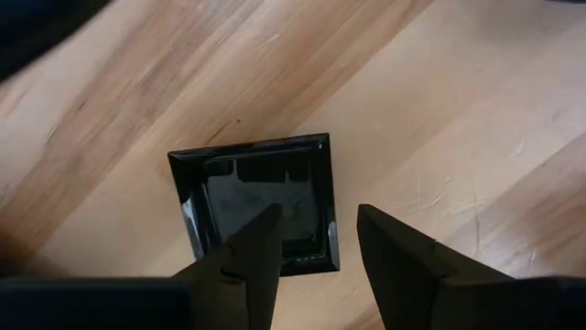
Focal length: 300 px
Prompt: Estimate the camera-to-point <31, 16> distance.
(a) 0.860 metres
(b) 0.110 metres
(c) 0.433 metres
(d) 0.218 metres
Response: b

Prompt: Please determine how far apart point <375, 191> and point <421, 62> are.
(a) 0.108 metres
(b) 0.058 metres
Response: b

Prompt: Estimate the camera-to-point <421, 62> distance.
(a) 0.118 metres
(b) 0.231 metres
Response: a

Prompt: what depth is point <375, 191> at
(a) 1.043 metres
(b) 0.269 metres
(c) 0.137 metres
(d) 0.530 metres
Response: c

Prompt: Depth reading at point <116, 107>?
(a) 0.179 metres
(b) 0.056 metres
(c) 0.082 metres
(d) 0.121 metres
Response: d

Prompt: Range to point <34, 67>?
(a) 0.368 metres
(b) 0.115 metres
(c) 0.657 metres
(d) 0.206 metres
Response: b

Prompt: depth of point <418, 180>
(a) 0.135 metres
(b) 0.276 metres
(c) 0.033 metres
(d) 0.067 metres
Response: a

